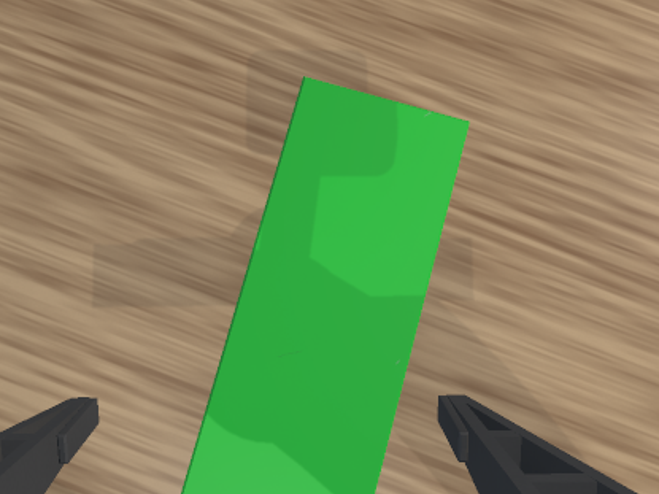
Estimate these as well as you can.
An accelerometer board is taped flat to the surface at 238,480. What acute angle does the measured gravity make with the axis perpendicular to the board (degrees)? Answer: 0°
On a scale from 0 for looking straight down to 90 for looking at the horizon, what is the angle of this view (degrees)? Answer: 11°
